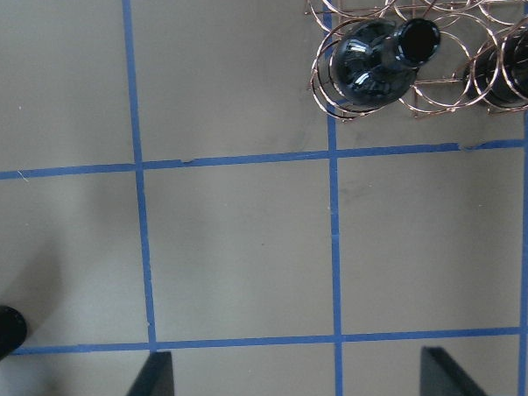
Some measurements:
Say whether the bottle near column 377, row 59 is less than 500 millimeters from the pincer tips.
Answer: yes
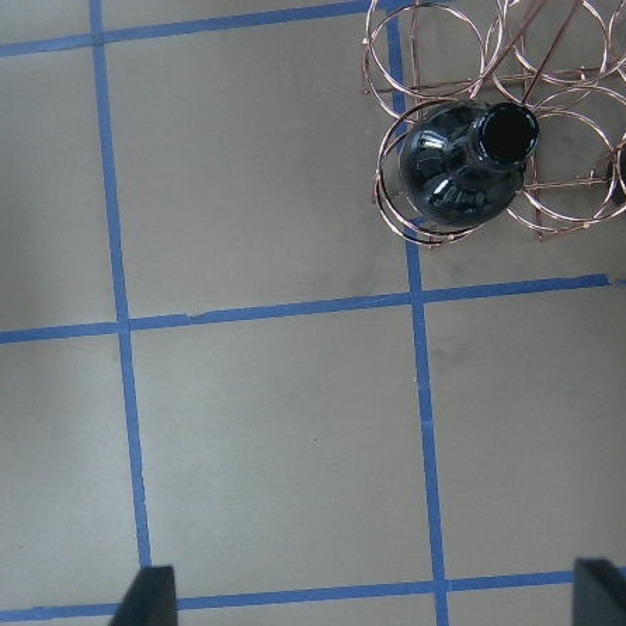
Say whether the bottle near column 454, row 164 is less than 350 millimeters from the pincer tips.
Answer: yes
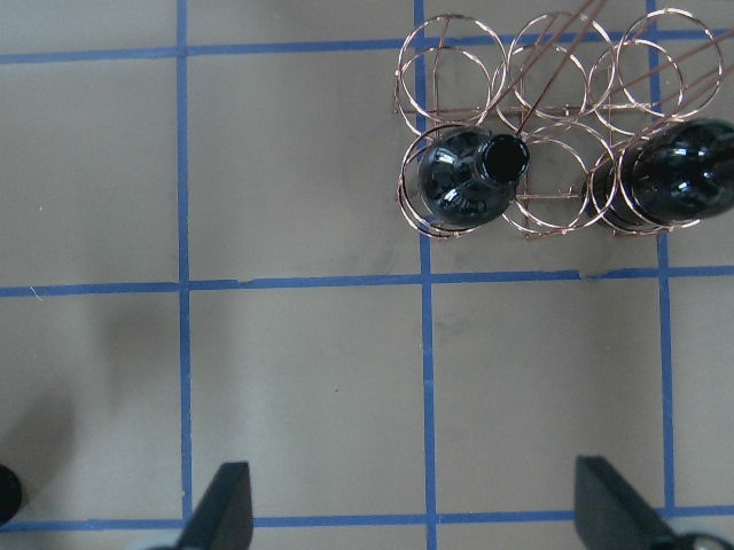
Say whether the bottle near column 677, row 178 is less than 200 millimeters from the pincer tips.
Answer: no
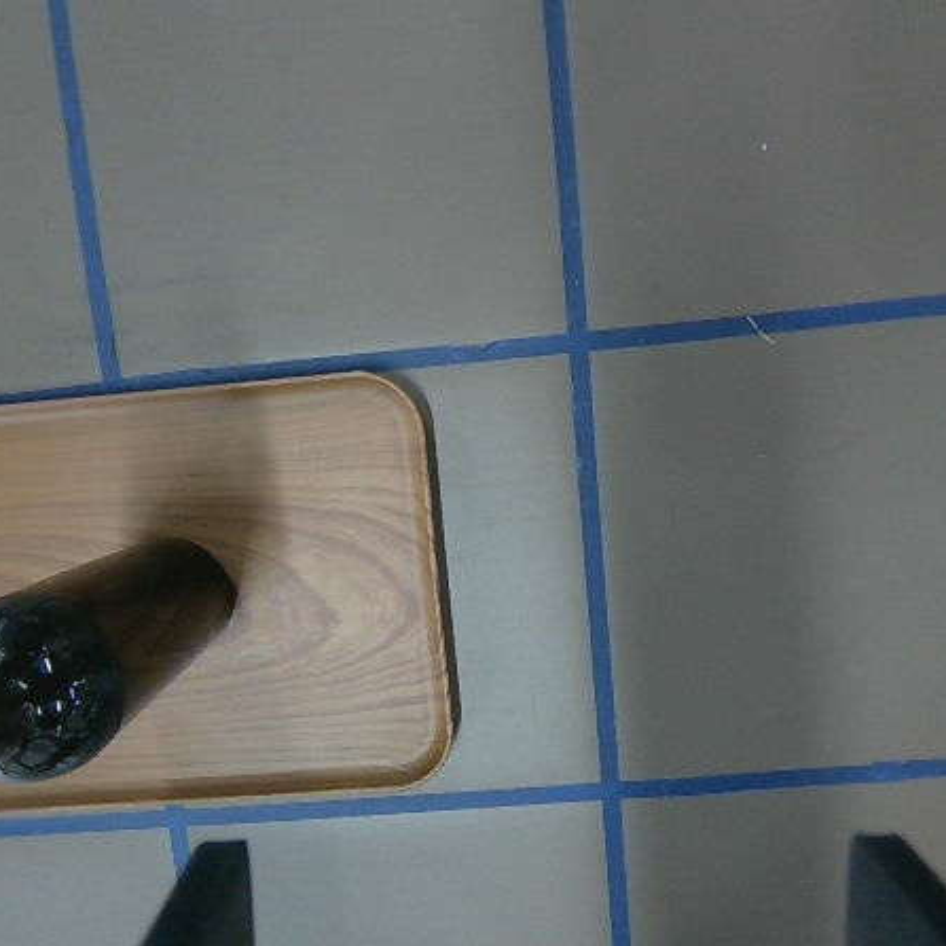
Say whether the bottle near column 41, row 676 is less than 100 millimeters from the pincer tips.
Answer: no
